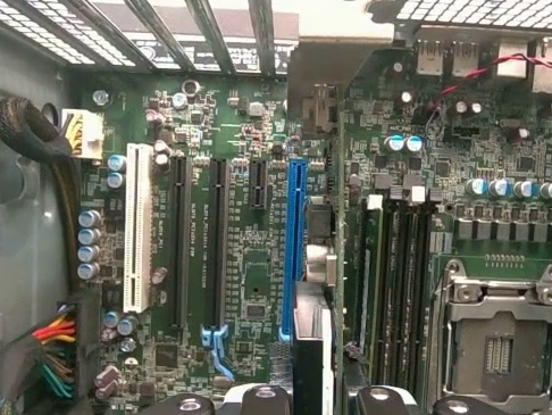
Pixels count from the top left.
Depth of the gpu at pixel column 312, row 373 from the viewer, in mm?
~122 mm
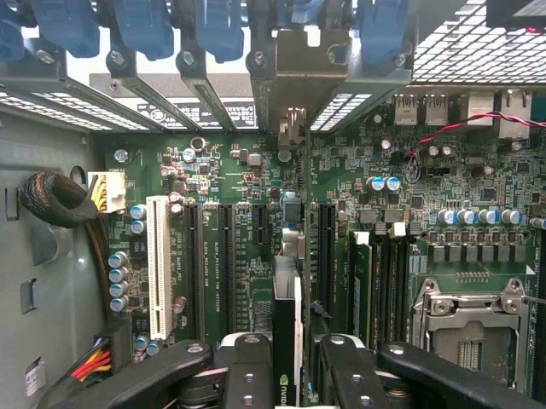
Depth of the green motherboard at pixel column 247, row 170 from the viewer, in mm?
~207 mm
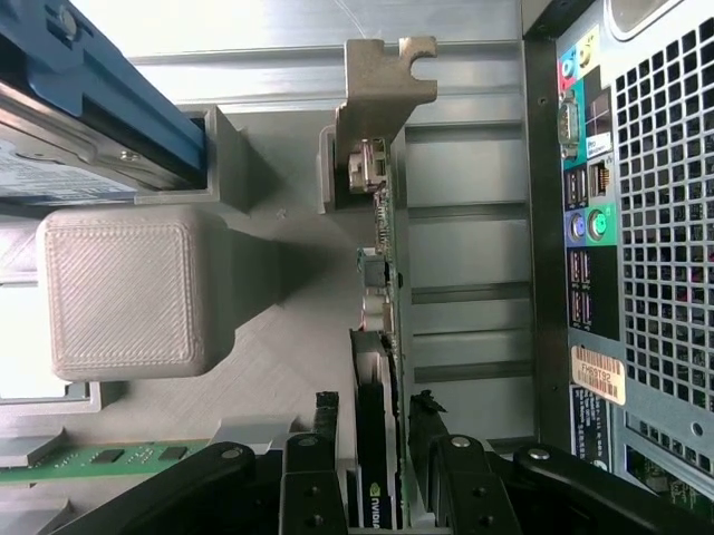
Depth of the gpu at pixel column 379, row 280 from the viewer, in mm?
~140 mm
